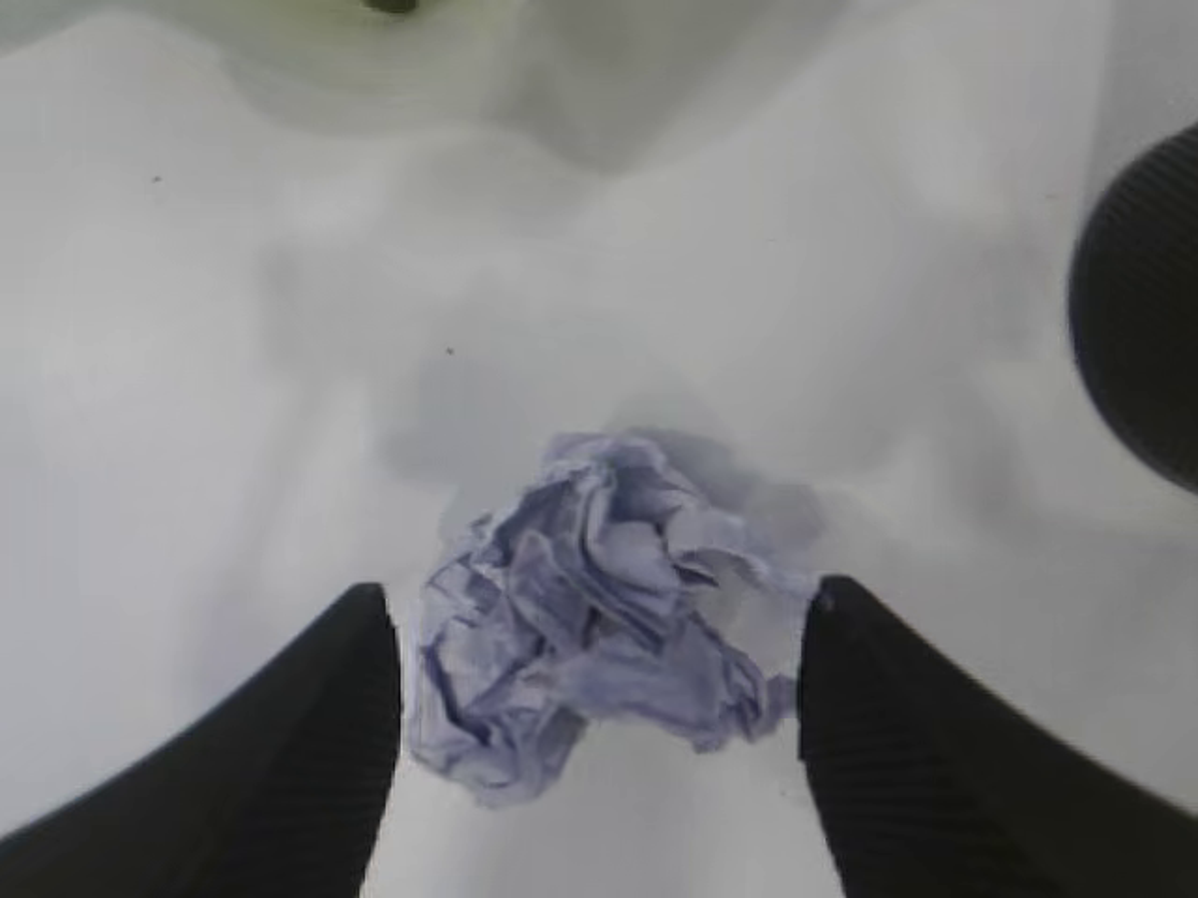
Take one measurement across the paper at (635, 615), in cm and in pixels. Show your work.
True size ≈ 6.2 cm
Opposite edges: (465, 786), (737, 515)
Size in the image = sqrt((737 - 465)^2 + (786 - 515)^2) = 384 px
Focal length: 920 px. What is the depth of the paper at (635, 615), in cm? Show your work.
Distance = focal length * true size / size in the image = 920 * 6.2 / 384 = 14.9 cm
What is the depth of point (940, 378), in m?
0.192
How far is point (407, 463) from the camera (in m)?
0.190
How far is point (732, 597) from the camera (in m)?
0.189
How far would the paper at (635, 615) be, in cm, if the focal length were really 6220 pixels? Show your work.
Distance = focal length * true size / size in the image = 6220 * 6.2 / 384 = 100.4 cm
